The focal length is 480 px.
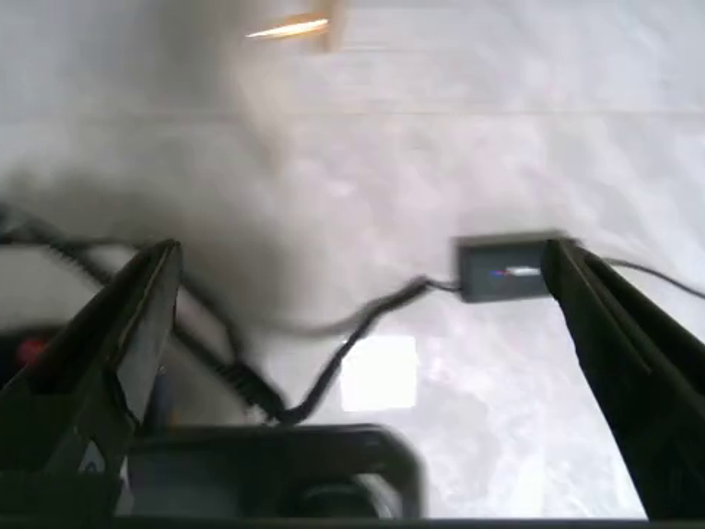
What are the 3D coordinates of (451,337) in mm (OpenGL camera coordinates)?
(170, -126, -843)

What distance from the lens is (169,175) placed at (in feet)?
2.579

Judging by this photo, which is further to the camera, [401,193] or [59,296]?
[401,193]

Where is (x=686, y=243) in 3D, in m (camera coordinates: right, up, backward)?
(0.583, 0.037, -0.866)

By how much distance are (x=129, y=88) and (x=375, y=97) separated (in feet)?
1.332

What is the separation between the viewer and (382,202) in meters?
0.825

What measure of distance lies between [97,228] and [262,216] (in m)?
0.272

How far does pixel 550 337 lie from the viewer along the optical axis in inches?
33.76

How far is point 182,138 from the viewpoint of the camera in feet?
2.577

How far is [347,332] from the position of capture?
828 mm

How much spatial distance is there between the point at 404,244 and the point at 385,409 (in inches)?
11.25

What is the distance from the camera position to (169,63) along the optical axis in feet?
2.549

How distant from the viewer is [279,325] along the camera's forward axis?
2.681 feet

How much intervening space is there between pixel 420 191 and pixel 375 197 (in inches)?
3.11

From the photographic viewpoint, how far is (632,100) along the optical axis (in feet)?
2.822

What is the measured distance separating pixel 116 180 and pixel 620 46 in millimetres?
893

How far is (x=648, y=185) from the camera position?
86.2 centimetres

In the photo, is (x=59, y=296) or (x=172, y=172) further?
(x=172, y=172)

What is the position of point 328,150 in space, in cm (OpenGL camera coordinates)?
(-4.2, 19.2, -81.2)

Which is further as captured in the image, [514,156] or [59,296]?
[514,156]

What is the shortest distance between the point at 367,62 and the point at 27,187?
1.973 feet
